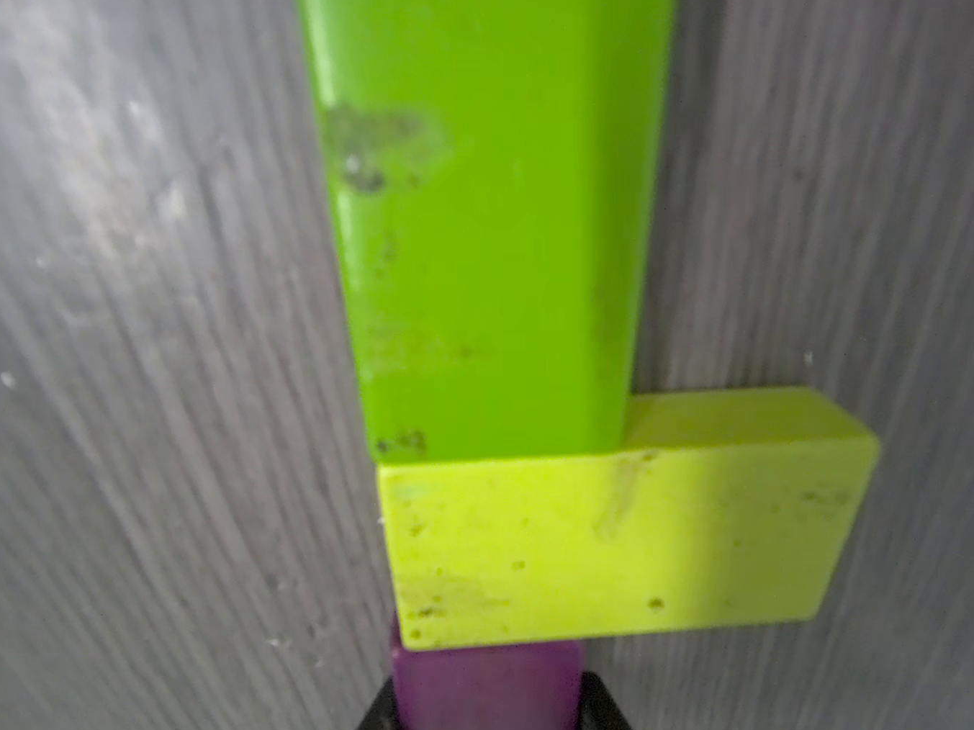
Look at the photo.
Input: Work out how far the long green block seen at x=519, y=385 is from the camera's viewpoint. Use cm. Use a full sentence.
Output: The long green block seen at x=519, y=385 lies at roughly 5.1 centimeters from the camera.
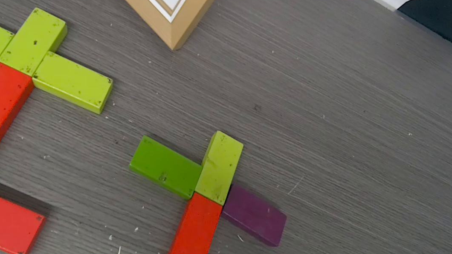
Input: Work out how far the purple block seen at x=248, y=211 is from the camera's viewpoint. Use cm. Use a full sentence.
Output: The purple block seen at x=248, y=211 lies at roughly 25.5 centimeters from the camera.
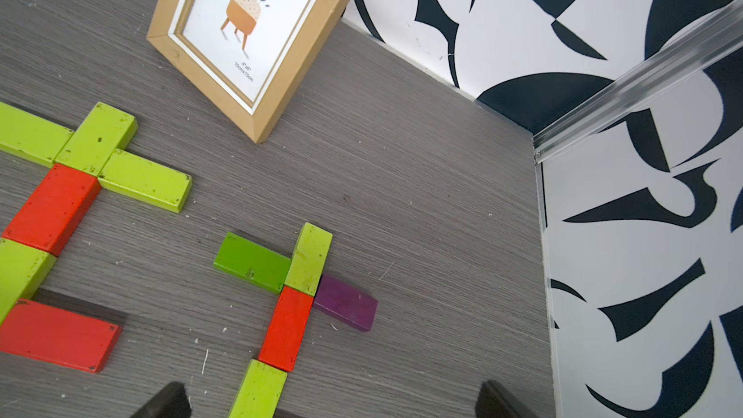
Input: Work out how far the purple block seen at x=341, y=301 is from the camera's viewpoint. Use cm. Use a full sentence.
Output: The purple block seen at x=341, y=301 lies at roughly 27.2 centimeters from the camera.
